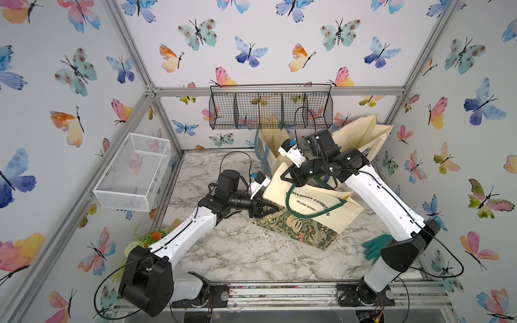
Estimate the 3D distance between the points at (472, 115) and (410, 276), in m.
0.62
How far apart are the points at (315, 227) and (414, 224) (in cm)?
38.9
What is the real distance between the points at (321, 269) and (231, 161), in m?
0.72
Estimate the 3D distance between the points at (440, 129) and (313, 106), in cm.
51.4
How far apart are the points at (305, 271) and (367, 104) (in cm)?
86.0
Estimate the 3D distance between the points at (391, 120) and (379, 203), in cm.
79.5
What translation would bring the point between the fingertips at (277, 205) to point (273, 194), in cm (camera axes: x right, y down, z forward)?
-1.5, -4.0, -0.3
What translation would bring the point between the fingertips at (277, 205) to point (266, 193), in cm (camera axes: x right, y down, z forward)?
-3.9, -4.2, -0.5
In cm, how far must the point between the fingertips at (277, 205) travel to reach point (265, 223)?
8.2
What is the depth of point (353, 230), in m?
0.92
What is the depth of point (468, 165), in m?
0.71
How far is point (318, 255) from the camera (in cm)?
85.5
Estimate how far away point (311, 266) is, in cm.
82.4
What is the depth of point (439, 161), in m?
0.79
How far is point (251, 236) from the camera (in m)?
0.91
